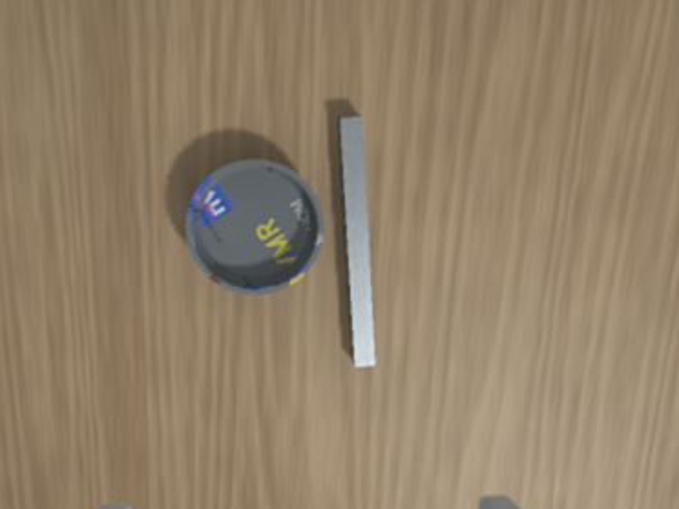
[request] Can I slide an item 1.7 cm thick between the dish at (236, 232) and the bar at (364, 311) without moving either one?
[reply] No
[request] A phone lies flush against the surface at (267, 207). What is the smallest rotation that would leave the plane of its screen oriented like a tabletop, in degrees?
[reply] 0
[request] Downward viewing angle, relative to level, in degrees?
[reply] 74
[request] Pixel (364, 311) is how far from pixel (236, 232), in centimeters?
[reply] 6.6
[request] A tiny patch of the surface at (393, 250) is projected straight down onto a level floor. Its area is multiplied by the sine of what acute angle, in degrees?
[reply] 90
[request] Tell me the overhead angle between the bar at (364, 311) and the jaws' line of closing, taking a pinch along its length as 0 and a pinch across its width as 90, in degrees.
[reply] 87
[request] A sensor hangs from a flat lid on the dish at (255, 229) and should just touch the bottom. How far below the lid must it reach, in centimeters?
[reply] 1.1
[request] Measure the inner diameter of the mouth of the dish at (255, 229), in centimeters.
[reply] 5.3
